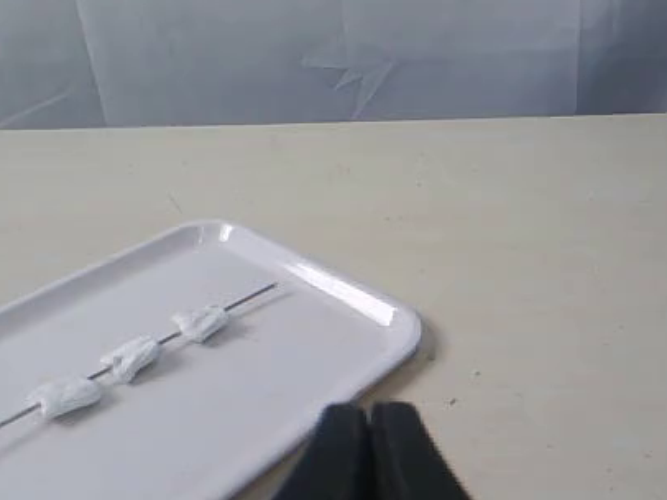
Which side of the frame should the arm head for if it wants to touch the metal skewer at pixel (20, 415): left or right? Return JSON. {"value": "left"}
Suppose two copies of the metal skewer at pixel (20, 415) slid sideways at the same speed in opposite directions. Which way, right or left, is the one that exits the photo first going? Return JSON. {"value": "left"}
